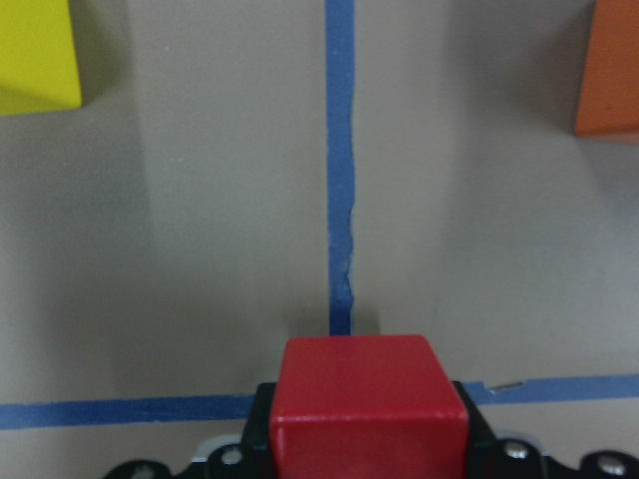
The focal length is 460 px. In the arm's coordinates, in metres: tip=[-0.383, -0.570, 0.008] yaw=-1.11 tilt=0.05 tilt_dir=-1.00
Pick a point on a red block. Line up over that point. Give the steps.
Red block: at (369, 408)
Spot straight below the gripper: (358, 407)
Offset right in the image ~ -0.001 m
Offset up in the image ~ 0.017 m
Image right, in the arm's axes = (cos(yaw), sin(yaw)) = (cos(-1.11), sin(-1.11)) = (0.445, -0.896)
Image up, in the arm's axes = (-sin(yaw), cos(yaw)) = (0.896, 0.445)
Move = offset right * image right + offset up * image up = -0.001 * (0.445, -0.896) + 0.017 * (0.896, 0.445) = (0.015, 0.008) m
New position = tip + move = (-0.383, -0.570) + (0.015, 0.008) = (-0.368, -0.562) m
Distance to move = sqrt(0.015**2 + 0.008**2) = 0.017 m
Lined up before moving (within 0.02 m)? 0.017 < 0.02, so yes
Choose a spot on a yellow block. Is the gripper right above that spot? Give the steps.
Yellow block: at (38, 65)
Spot straight below the gripper: (358, 407)
Offset right in the image ~ -0.088 m
Offset up in the image ~ 0.111 m
Image right, in the arm's axes = (cos(yaw), sin(yaw)) = (cos(-1.11), sin(-1.11)) = (0.445, -0.896)
Image up, in the arm's axes = (-sin(yaw), cos(yaw)) = (0.896, 0.445)
Move = offset right * image right + offset up * image up = -0.088 * (0.445, -0.896) + 0.111 * (0.896, 0.445) = (0.060, 0.128) m
New position = tip + move = (-0.383, -0.570) + (0.060, 0.128) = (-0.323, -0.442) m
Distance to move = sqrt(0.060**2 + 0.128**2) = 0.141 m
Lined up (within 0.02 m)? 0.141 >= 0.02, so no
